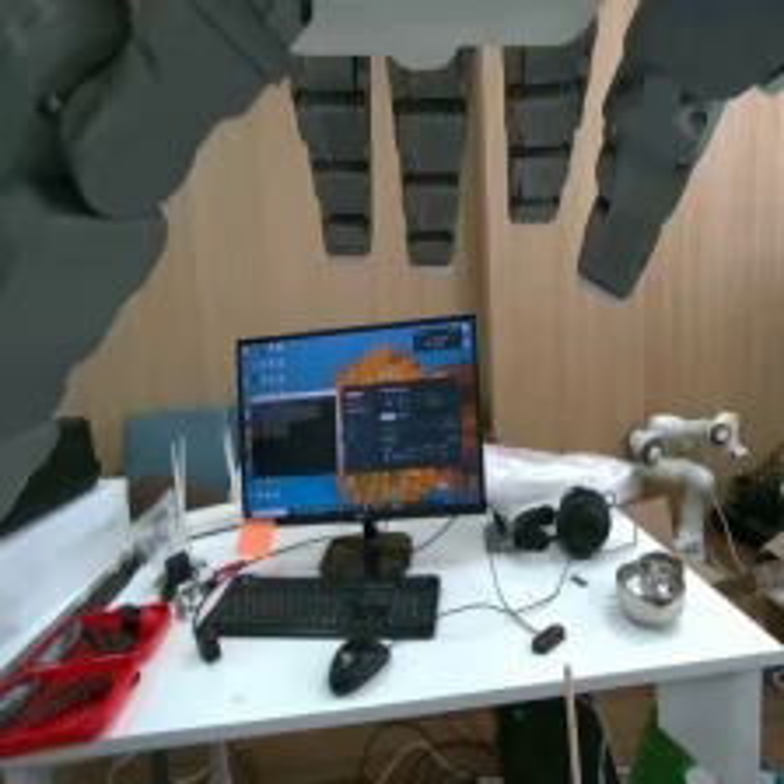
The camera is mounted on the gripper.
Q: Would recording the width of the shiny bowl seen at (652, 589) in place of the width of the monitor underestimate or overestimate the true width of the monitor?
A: Underestimate
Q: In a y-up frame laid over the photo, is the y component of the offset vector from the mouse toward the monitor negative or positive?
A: Positive
